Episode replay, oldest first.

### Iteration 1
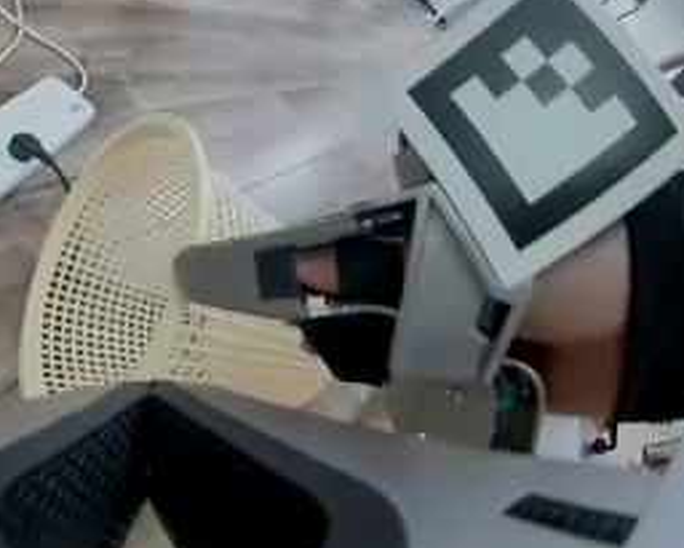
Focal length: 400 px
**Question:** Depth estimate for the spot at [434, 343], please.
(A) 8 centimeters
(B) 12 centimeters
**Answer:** (B) 12 centimeters

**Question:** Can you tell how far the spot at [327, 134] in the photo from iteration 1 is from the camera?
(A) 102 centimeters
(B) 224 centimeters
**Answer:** (A) 102 centimeters


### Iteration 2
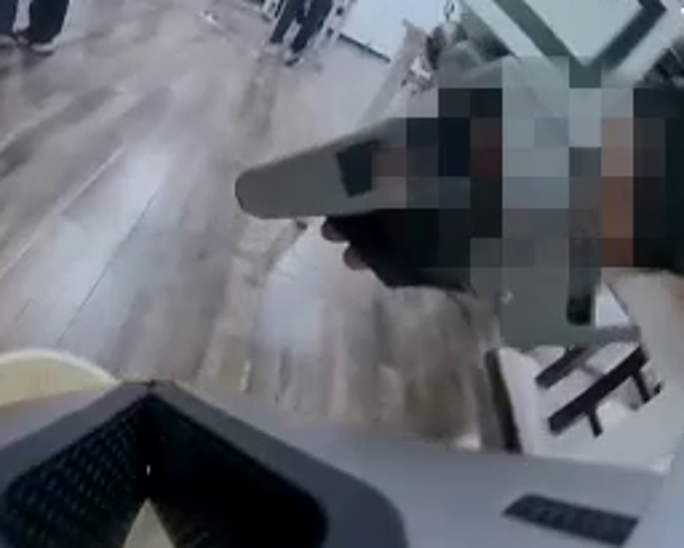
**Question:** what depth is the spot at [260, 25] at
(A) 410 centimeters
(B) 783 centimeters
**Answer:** (A) 410 centimeters

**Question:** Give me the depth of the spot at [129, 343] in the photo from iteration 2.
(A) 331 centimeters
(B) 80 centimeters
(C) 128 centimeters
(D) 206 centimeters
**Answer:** (B) 80 centimeters

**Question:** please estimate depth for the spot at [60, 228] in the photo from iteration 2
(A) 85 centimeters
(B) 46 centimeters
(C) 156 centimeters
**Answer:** (A) 85 centimeters

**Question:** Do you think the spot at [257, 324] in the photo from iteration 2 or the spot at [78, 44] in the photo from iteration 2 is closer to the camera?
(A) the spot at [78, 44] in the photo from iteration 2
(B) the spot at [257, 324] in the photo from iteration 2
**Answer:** (B) the spot at [257, 324] in the photo from iteration 2

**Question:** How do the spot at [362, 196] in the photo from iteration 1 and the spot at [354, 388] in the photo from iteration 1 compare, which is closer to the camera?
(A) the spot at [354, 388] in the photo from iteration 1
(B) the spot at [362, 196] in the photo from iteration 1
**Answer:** (A) the spot at [354, 388] in the photo from iteration 1

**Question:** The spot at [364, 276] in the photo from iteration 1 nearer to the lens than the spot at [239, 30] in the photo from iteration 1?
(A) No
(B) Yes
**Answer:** (B) Yes

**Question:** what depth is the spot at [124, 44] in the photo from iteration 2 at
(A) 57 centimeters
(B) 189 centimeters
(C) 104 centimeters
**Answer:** (B) 189 centimeters

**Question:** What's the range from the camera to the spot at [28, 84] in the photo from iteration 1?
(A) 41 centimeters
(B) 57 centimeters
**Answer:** (A) 41 centimeters

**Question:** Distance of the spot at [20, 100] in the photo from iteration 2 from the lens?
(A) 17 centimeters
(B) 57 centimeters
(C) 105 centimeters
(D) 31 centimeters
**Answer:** (C) 105 centimeters

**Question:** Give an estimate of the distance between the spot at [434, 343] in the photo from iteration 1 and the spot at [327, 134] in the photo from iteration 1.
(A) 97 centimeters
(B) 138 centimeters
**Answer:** (A) 97 centimeters

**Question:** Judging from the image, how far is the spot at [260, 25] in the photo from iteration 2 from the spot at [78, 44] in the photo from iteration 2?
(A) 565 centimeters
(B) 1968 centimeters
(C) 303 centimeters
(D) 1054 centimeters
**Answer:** (C) 303 centimeters

